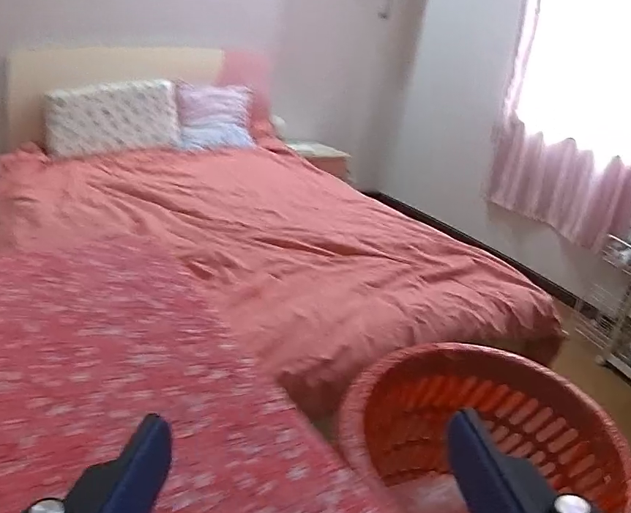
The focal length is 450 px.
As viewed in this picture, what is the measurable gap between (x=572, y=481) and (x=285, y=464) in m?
0.34

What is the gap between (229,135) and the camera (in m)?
2.35

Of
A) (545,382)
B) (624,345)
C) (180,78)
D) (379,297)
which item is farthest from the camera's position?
(180,78)

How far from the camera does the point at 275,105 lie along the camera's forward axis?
2.79m

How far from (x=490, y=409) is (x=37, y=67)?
2380 millimetres

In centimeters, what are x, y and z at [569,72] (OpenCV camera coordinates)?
(144.2, -108.5, 214.0)

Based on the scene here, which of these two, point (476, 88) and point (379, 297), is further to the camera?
point (476, 88)

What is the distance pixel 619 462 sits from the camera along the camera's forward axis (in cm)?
33.2

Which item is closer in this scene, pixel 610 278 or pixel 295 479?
pixel 295 479

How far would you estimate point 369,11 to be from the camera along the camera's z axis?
2881 millimetres

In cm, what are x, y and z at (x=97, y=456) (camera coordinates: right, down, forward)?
(-14.4, 12.8, 25.2)

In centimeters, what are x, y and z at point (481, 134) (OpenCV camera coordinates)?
(107.5, -81.3, 274.4)

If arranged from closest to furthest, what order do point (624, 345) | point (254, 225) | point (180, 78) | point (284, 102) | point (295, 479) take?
point (295, 479) → point (254, 225) → point (624, 345) → point (180, 78) → point (284, 102)

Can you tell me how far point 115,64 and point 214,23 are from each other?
25.13 inches

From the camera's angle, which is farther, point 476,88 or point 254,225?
point 476,88

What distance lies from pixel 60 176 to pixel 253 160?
91.6cm

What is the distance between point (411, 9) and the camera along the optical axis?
118.79 inches

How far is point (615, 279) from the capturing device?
203.6 cm

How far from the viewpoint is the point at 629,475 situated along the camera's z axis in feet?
1.02

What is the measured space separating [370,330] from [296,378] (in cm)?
20.3

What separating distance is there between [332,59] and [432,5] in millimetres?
894

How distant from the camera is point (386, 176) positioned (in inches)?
136.93

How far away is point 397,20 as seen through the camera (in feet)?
9.93
